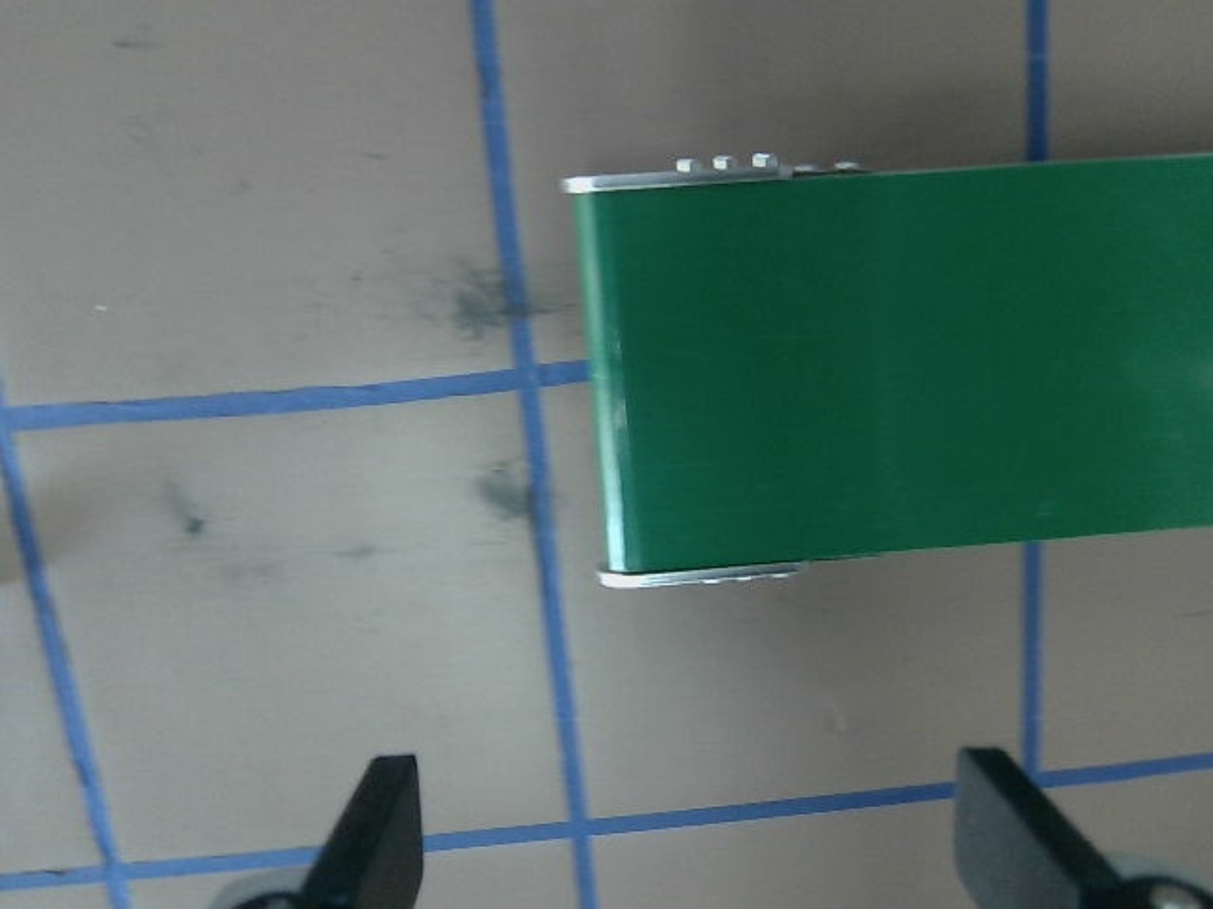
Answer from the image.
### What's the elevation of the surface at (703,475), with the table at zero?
2.7 in

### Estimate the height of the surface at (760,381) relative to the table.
2.6 in

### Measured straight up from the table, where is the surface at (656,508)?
2.7 in

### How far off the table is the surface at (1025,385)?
2.6 in

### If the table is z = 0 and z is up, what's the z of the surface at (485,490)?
0.0 in

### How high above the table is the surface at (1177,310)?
2.5 in

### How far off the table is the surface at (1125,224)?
2.5 in

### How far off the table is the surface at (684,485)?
2.7 in

